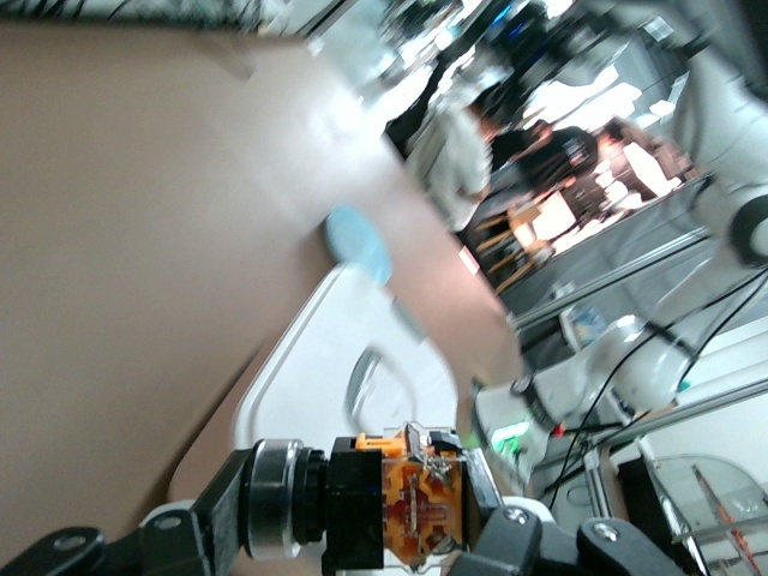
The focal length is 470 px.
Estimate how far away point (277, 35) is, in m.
1.237
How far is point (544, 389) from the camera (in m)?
0.960
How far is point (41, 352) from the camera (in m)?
0.390
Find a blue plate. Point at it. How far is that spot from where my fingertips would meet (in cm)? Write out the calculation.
Where the fingertips would meet: at (358, 469), depth: about 16.4 cm
Blue plate: at (355, 243), depth: about 92.6 cm
Forward = object depth - fingertip depth = 92.6 - 16.4 = 76.2 cm
Right of the fingertips: about -5.3 cm
Down from the fingertips: about -16.2 cm
Total distance = sqrt(forward^2 + right^2 + down^2) = sqrt(76.2^2 + (-5.3)^2 + (-16.2)^2) = 78.1 cm
